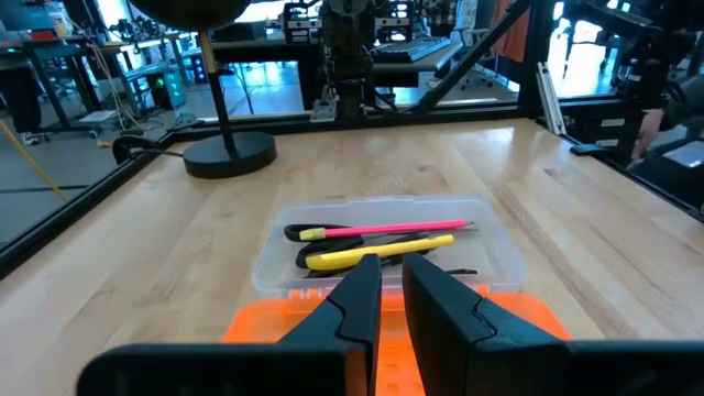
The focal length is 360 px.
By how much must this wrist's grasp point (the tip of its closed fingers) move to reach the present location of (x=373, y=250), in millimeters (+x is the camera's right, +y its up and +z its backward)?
(7, -25, -220)

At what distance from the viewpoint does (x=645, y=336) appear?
25.9 centimetres

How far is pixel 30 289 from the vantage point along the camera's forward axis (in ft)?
1.143

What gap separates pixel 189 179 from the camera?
0.564 m

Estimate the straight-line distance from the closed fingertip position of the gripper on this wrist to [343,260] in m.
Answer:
0.212

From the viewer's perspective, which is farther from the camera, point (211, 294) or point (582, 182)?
point (582, 182)

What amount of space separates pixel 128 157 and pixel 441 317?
0.710 meters

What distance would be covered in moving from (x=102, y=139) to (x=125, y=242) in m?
3.904

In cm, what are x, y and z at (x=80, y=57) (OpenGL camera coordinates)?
(-281.7, 148.4, -362.2)

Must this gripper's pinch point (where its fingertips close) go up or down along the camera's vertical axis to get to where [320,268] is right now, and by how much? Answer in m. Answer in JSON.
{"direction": "down", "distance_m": 0.040}

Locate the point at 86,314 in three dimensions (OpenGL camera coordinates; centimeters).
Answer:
(-23.9, -10.0, -31.4)

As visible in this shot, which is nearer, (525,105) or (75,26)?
(525,105)

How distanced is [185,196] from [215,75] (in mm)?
194

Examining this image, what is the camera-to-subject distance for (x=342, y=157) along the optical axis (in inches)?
23.86

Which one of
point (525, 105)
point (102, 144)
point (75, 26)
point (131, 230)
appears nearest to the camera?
point (131, 230)

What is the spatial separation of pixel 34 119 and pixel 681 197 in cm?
477.8

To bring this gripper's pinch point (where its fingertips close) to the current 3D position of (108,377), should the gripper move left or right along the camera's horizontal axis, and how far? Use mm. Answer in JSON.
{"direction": "left", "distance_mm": 36}

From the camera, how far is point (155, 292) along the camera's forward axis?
0.335 m

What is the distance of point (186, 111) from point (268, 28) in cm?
341.8

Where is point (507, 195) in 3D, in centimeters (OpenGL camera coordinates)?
(19.6, 0.9, -45.6)

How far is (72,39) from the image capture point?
11.215 ft

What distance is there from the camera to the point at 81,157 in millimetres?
3193

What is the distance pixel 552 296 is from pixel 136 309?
362 mm

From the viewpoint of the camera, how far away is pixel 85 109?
154.10 inches

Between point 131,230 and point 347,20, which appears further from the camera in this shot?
point 347,20

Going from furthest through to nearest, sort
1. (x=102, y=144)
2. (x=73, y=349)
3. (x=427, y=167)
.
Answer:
(x=102, y=144)
(x=427, y=167)
(x=73, y=349)

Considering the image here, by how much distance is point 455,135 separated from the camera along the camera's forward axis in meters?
0.666
